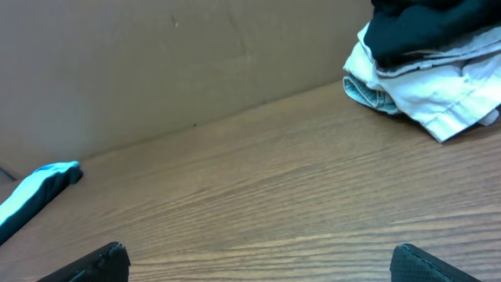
tip-to-dark fabric @ (414, 25) offset (inches): right 6.7; up 2.9; forward 10.6
